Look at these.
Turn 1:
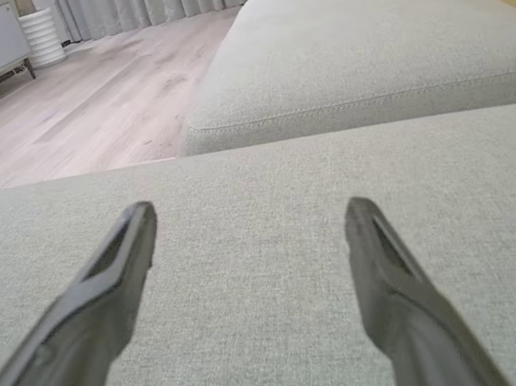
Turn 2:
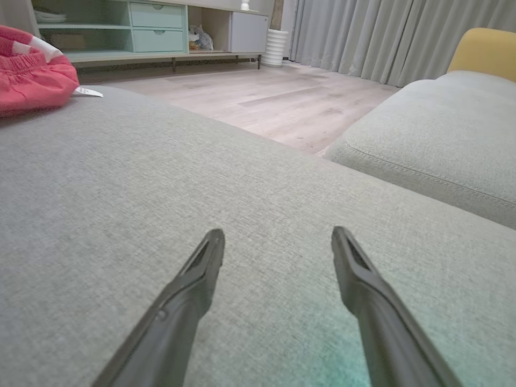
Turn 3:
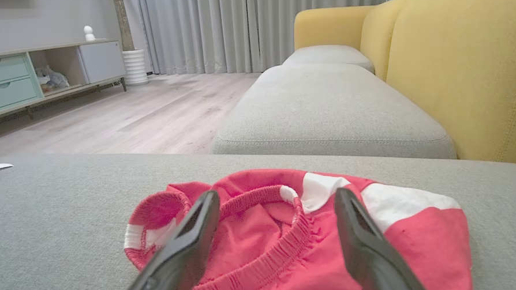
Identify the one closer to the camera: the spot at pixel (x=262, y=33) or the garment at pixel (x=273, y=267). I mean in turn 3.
the garment at pixel (x=273, y=267)

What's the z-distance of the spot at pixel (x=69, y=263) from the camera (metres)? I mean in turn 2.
0.13 m

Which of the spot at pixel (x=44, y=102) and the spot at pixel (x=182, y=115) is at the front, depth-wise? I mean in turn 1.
the spot at pixel (x=182, y=115)

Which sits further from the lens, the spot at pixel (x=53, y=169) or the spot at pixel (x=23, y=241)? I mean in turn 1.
the spot at pixel (x=53, y=169)

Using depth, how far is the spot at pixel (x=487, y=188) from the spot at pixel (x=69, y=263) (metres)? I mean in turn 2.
0.47 m

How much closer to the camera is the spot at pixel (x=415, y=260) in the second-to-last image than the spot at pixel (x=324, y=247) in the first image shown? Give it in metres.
0.13 m

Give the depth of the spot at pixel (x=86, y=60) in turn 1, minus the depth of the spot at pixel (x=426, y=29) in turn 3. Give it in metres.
2.17 m

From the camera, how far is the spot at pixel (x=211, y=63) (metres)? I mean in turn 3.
3.86 m

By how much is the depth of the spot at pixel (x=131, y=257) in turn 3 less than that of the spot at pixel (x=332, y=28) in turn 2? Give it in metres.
3.09 m

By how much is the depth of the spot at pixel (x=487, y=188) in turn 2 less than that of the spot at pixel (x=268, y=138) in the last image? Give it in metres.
0.29 m

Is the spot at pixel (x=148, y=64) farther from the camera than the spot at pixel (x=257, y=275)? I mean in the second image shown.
yep

